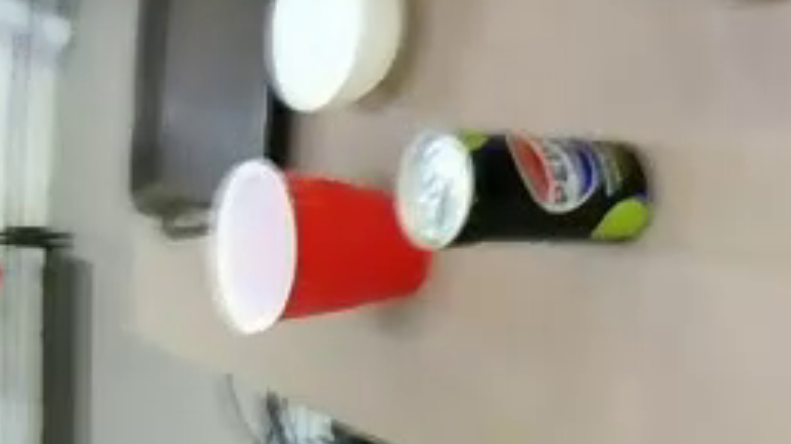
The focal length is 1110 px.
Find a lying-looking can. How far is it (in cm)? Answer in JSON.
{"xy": [467, 188], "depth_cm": 46.6}
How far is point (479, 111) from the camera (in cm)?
64.3
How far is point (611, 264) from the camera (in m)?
0.561
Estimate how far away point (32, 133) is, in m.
3.619
